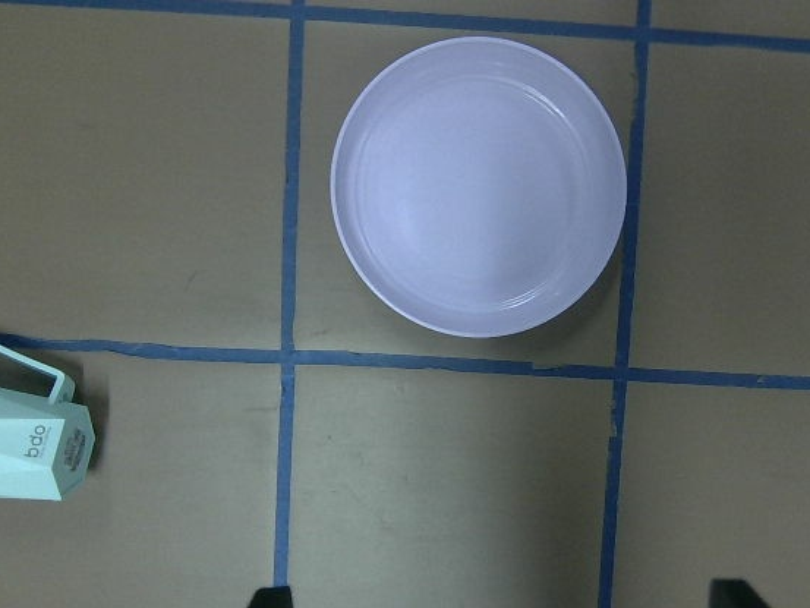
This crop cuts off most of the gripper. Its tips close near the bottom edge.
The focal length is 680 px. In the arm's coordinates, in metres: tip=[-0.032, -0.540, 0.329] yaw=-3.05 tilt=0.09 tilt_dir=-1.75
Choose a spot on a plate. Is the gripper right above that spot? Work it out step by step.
Plate: at (478, 185)
Where the gripper would land: (455, 418)
Gap right in the picture ≈ 0.019 m
Gap up in the picture ≈ 0.167 m
Picture right, in the arm's axes = (cos(yaw), sin(yaw)) = (cos(-3.05), sin(-3.05)) = (-0.996, -0.091)
Picture up, in the arm's axes = (-sin(yaw), cos(yaw)) = (0.091, -0.996)
Move = gap right × picture right + gap up × picture up = 0.019 × (-0.996, -0.091) + 0.167 × (0.091, -0.996) = (-0.004, -0.168) m
New position = tip + move = (-0.032, -0.540) + (-0.004, -0.168) = (-0.036, -0.708) m
Length of the move = √((-0.004)² + (-0.168)²) = 0.168 m
Lined up (within 0.02 m)? 0.168 ≥ 0.02, so no
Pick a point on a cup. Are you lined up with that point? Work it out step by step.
Cup: at (28, 459)
Where the gripper would land: (455, 418)
Gap right in the picture ≈ -0.274 m
Gap up in the picture ≈ -0.012 m
Picture right, in the arm's axes = (cos(yaw), sin(yaw)) = (cos(-3.05), sin(-3.05)) = (-0.996, -0.091)
Picture up, in the arm's axes = (-sin(yaw), cos(yaw)) = (0.091, -0.996)
Move = gap right × picture right + gap up × picture up = -0.274 × (-0.996, -0.091) + (-0.012) × (0.091, -0.996) = (0.272, 0.037) m
New position = tip + move = (-0.032, -0.540) + (0.272, 0.037) = (0.240, -0.503) m
Length of the move = √(0.272² + 0.037²) = 0.275 m
Lined up (within 0.02 m)? 0.275 ≥ 0.02, so no
